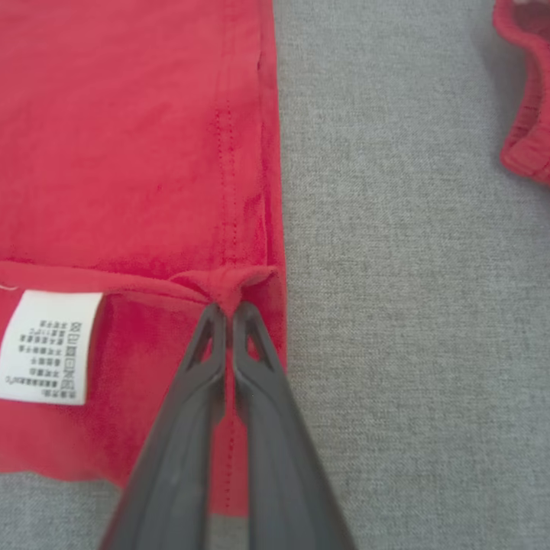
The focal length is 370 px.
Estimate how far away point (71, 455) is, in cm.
11.7
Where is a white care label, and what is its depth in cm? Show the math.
Location: (47, 347)
Edge pixels: (37, 403), (55, 292)
Size in pixels = sqrt((55 - 37)**2 + (403 - 292)**2) = 112 px
Physical size ~ 3.3 cm
Distance = focal length * physical size / size in pixels = 370 * 3.3 / 112 = 10.9 cm
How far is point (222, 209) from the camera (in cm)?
14.0
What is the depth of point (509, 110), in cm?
16.1
